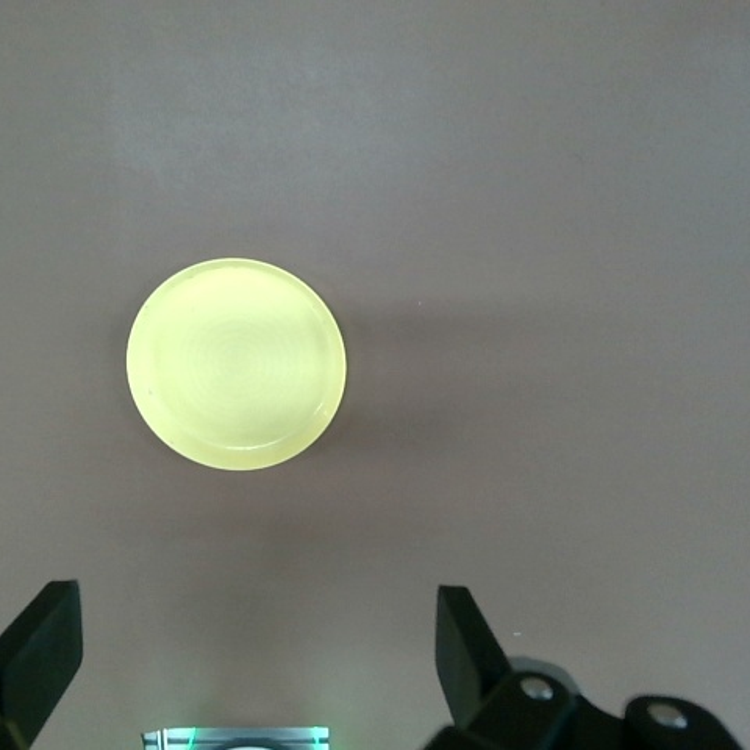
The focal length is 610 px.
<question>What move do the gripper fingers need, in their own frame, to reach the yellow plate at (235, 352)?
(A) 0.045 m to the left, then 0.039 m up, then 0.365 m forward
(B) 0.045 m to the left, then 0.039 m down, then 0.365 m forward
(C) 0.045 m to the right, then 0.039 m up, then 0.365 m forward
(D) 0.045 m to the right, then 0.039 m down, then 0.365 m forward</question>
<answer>A</answer>
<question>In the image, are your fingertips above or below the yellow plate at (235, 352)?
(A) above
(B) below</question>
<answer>B</answer>
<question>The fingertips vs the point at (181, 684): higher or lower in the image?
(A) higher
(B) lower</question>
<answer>A</answer>
